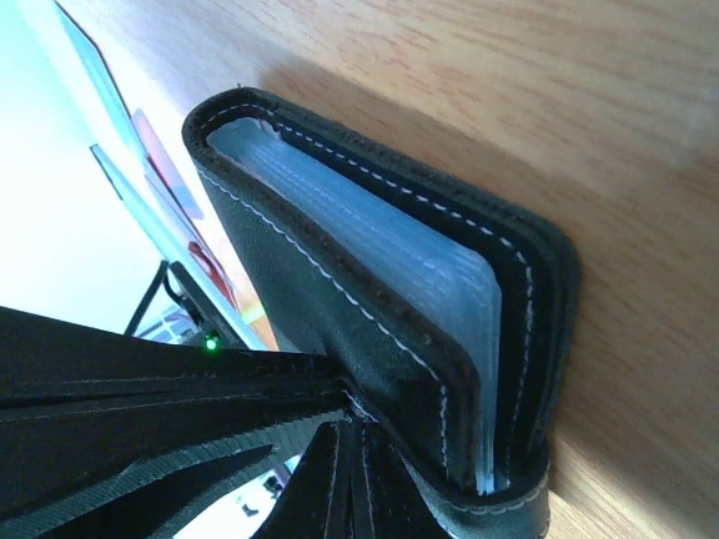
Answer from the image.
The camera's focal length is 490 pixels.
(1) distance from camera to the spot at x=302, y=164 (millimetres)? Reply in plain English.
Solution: Measured from the camera, the spot at x=302, y=164 is 81mm away.
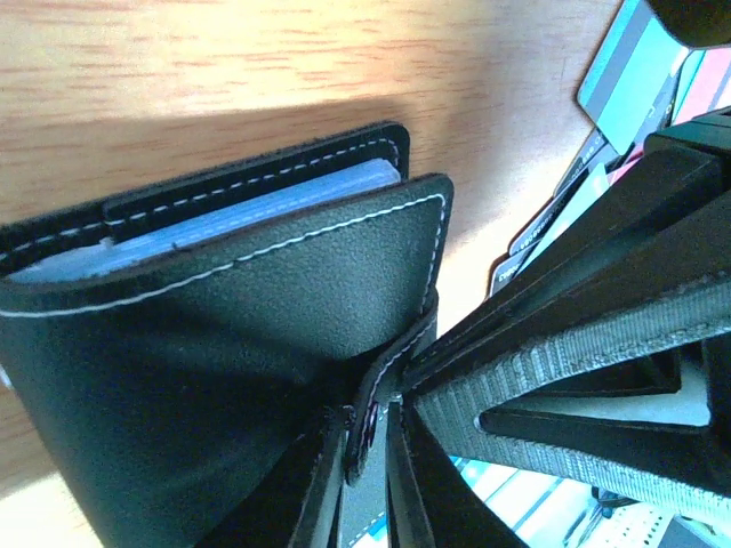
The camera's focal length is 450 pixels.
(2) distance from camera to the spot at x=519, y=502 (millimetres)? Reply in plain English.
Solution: Measured from the camera, the spot at x=519, y=502 is 346mm away.
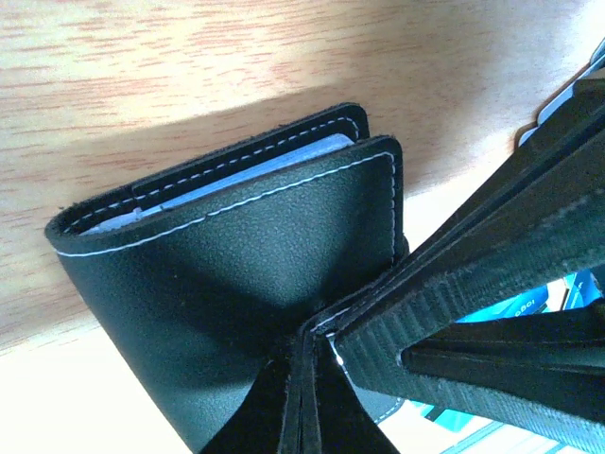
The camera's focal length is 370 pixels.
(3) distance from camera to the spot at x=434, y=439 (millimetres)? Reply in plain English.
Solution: Measured from the camera, the spot at x=434, y=439 is 206mm away.
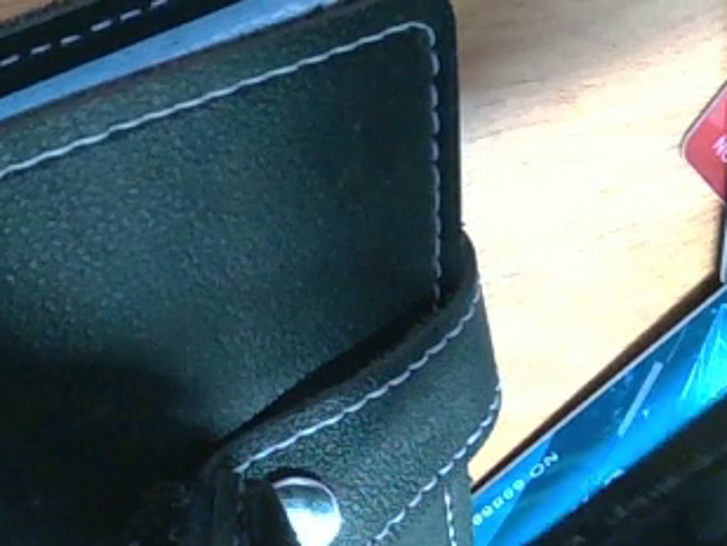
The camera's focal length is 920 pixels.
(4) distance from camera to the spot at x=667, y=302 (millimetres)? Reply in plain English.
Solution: Measured from the camera, the spot at x=667, y=302 is 161mm away.
